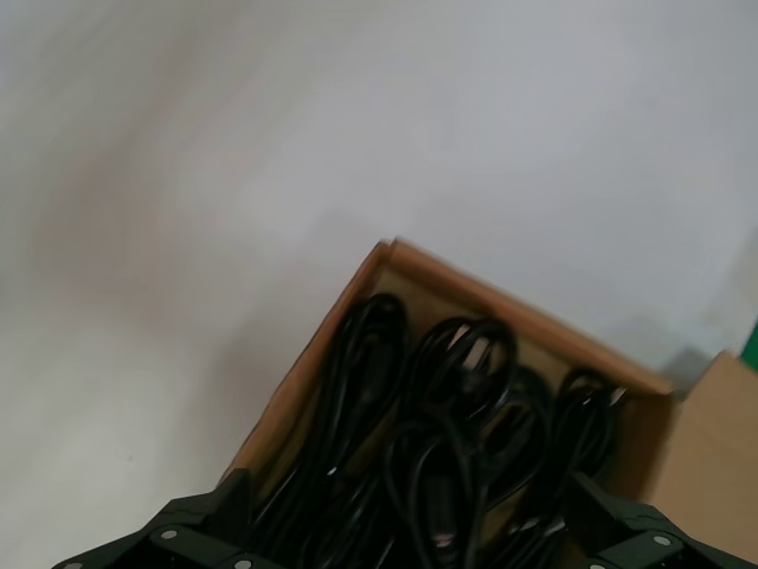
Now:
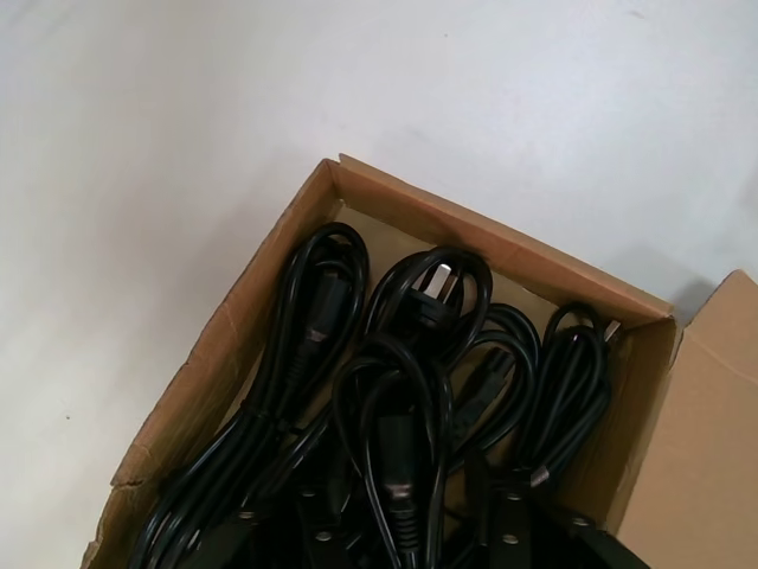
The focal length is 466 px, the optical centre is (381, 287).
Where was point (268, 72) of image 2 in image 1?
[320, 142]
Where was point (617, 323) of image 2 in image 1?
[623, 388]
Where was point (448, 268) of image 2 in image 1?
[484, 343]
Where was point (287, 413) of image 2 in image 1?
[341, 462]
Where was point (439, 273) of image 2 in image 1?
[477, 346]
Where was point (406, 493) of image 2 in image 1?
[448, 543]
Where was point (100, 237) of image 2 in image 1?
[165, 291]
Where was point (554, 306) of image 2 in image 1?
[568, 366]
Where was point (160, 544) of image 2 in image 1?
out of view
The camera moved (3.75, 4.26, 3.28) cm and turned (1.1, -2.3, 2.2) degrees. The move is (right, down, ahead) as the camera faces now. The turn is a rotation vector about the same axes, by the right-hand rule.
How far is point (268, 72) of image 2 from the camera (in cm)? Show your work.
In image 1: (320, 142)
Lens distortion: small
Without the rotation = (320, 142) rotated by (-1.1, 2.3, -2.2) degrees = (334, 154)
Disparity in y = 154 - 72 = 82 px
Pixels from centre = 154 - 287 = -133 px
Depth = (focal length · move down - pixels from centre · move ahead) / disparity = (466 · 4.26 - (-133) · 3.28) / 82 = (1985.16 - (-436.24)) / 82 = 2421.4 / 82 = 29.5 cm
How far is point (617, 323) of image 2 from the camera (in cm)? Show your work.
In image 1: (623, 388)
Lens distortion: small
Without the rotation = (623, 388) rotated by (-1.1, 2.3, -2.2) degrees = (652, 390)
Disparity in y = 390 - 323 = 67 px
Pixels from centre = 390 - 287 = 103 px
Depth = (focal length · move down - pixels from centre · move ahead) / disparity = (466 · 4.26 - 103 · 3.28) / 67 = (1985.16 - 337.84) / 67 = 1647.32 / 67 = 24.6 cm
